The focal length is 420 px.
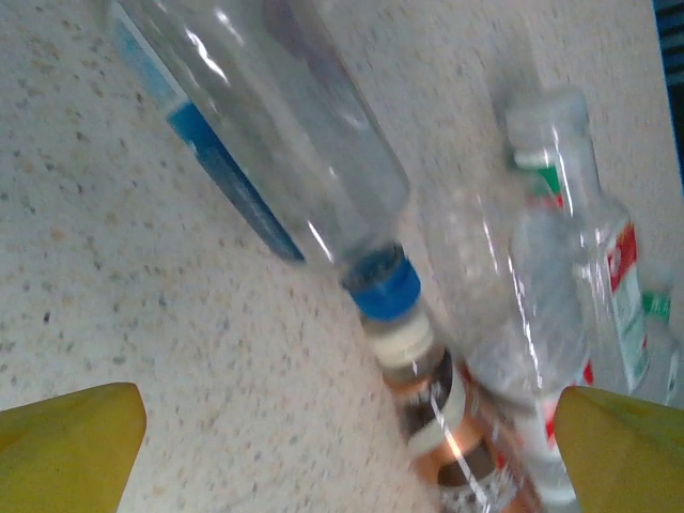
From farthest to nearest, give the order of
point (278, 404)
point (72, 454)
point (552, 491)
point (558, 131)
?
point (552, 491) → point (558, 131) → point (278, 404) → point (72, 454)

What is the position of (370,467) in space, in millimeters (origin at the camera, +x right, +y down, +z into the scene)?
(16, 119, 233)

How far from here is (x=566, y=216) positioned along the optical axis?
234mm

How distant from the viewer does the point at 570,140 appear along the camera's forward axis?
220mm

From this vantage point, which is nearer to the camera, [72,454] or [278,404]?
[72,454]

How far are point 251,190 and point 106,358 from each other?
8.3 centimetres

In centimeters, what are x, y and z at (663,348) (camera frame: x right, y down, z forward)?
(25.0, 7.2, 32.0)

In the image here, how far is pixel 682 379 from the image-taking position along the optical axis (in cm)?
32.1

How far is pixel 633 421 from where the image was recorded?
0.235ft

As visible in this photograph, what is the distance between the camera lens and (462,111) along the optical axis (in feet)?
0.782

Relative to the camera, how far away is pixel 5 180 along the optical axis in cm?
13.0

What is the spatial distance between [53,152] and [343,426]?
0.582 feet

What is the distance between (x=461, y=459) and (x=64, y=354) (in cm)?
17.8

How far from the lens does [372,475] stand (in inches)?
9.21

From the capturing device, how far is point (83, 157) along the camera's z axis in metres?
0.141

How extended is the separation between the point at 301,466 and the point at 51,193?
16.3cm

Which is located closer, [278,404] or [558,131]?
[278,404]

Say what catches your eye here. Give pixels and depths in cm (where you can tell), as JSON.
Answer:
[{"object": "amber bottle", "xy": [448, 428], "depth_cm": 20.2}, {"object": "clear blue-capped bottle", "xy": [267, 128]}]
